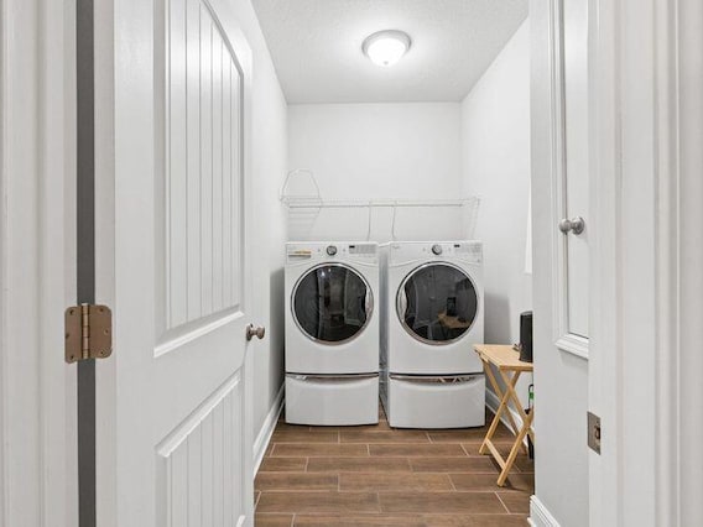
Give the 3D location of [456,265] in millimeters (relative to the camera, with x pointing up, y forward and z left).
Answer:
(-13, 3008, -705)

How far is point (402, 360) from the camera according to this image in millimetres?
2997

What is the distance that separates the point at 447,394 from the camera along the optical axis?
9.65 ft

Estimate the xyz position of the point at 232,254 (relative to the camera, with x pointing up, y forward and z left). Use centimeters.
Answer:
(3, 131, 36)

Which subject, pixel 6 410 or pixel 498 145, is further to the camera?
pixel 498 145

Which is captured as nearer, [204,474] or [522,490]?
[204,474]

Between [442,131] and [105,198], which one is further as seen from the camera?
[442,131]

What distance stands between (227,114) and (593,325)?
1083 millimetres

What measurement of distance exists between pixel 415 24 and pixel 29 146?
2644mm

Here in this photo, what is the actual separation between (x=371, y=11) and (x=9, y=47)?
95.1 inches

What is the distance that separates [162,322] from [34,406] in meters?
0.30

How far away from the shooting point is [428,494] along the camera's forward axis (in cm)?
211

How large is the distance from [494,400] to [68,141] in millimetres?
3250

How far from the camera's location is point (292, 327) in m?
3.01

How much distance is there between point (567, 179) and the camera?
1.50 m

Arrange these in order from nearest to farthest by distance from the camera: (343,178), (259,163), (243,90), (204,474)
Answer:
1. (204,474)
2. (243,90)
3. (259,163)
4. (343,178)

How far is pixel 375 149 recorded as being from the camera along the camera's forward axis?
4028 mm

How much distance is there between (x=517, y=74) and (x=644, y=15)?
261 cm

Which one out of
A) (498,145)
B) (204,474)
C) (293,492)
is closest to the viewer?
(204,474)

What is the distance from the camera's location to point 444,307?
3025 millimetres

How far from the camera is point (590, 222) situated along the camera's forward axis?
612 millimetres

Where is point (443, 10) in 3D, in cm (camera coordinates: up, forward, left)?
(146, 257, -53)

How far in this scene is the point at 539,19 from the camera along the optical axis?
5.46ft
